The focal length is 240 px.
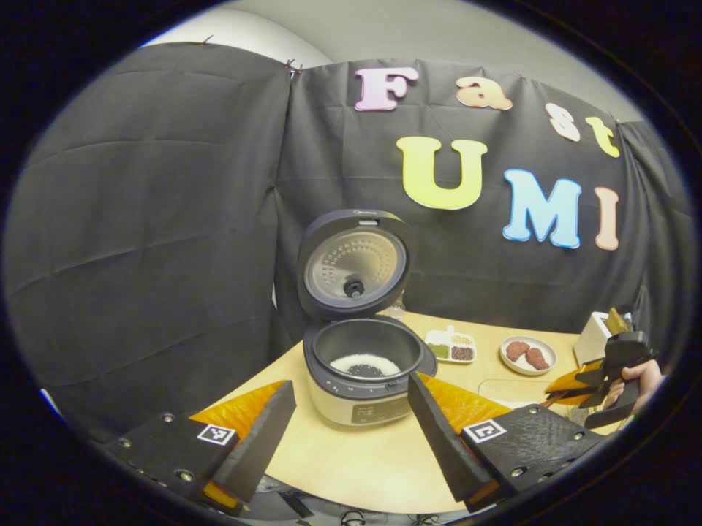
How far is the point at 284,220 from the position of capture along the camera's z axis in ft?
3.454

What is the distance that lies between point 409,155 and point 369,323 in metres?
0.749

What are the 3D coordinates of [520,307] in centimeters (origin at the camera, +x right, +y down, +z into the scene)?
(74.7, 21.8, 81.6)

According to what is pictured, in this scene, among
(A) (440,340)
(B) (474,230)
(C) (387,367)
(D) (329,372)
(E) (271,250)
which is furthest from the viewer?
(E) (271,250)

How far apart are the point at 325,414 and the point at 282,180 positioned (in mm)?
1057

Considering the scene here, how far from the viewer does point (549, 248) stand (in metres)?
0.723

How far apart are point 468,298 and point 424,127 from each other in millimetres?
839

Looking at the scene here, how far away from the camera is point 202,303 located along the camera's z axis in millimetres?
752

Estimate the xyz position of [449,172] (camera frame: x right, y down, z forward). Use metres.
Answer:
(0.390, -0.410, 0.808)

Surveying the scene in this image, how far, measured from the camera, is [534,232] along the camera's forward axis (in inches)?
29.02

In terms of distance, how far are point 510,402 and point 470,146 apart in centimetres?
101.1

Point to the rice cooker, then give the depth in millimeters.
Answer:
[359,391], 325 millimeters

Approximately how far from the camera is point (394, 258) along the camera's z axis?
500mm

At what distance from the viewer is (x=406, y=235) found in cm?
45.1

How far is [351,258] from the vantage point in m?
0.485

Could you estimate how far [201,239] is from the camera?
2.412 feet

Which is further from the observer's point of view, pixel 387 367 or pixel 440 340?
pixel 440 340

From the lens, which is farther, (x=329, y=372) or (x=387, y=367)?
(x=387, y=367)
